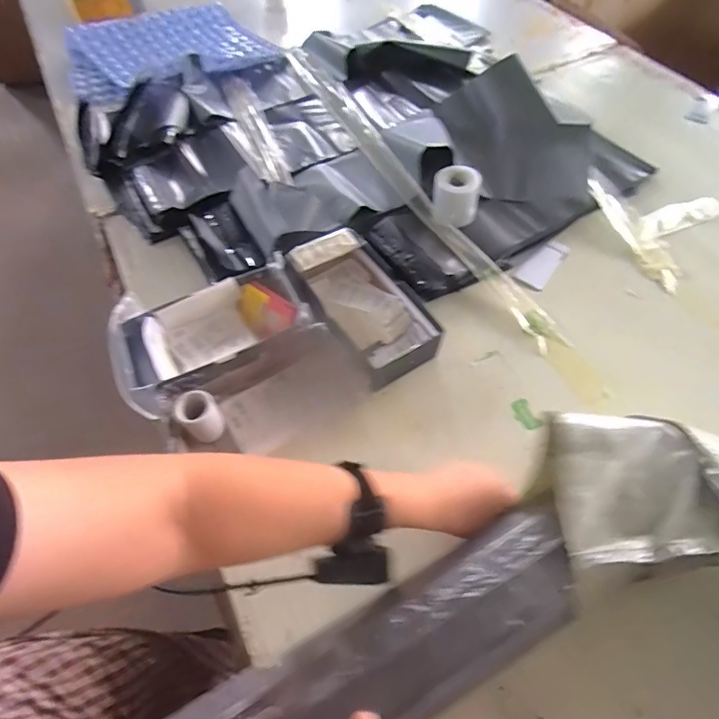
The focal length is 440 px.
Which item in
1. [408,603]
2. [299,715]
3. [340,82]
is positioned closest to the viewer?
[299,715]

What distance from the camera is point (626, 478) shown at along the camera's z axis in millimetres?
405

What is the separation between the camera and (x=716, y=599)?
41.7 centimetres

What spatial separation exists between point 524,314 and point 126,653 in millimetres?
640

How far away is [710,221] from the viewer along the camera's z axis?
70.6 centimetres

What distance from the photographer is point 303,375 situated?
56.1 centimetres

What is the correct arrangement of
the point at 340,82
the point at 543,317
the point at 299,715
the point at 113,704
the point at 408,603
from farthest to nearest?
the point at 340,82
the point at 543,317
the point at 113,704
the point at 408,603
the point at 299,715

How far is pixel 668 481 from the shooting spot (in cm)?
40.5

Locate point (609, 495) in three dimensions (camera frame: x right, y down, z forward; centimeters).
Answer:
(22.6, 12.3, 39.7)

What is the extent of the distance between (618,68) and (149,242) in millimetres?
1040

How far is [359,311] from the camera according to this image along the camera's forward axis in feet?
1.914

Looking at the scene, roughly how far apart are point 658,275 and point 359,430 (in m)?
0.504

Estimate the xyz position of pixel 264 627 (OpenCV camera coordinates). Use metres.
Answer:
(-0.104, 0.294, 0.482)

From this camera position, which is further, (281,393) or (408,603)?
(281,393)

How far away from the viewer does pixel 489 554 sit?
38.6cm

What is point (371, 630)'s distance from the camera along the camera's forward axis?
356 mm

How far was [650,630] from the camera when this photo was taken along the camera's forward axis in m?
0.419

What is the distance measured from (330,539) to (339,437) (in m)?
0.174

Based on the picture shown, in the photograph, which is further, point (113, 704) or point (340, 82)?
point (340, 82)

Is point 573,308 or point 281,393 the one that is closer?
point 281,393

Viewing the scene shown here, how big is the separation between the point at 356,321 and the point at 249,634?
366 mm

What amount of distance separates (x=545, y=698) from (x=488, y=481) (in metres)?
0.197

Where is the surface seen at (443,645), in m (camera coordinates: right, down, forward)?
(0.067, 0.227, 0.348)
